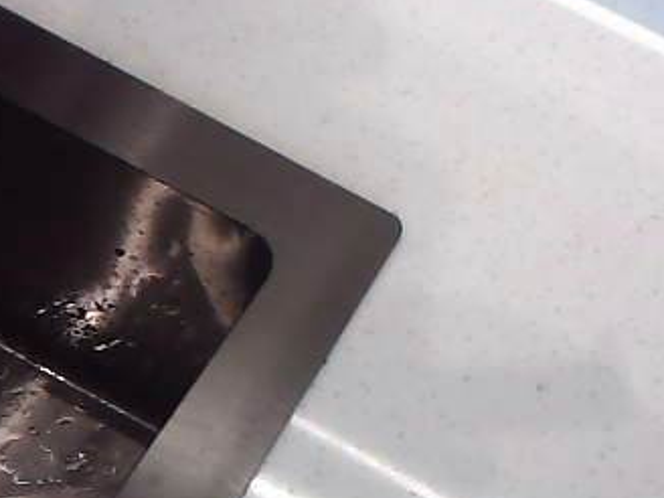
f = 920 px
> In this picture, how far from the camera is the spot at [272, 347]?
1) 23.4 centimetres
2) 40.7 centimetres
1) 23.4 centimetres
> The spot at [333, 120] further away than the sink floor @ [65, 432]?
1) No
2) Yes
2) Yes
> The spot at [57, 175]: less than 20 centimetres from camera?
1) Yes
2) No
2) No
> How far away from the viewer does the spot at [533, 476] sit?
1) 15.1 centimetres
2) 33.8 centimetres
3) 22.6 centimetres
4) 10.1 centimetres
3) 22.6 centimetres
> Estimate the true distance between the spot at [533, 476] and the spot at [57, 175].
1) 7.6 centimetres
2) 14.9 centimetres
2) 14.9 centimetres
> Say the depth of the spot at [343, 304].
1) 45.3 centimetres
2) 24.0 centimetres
2) 24.0 centimetres
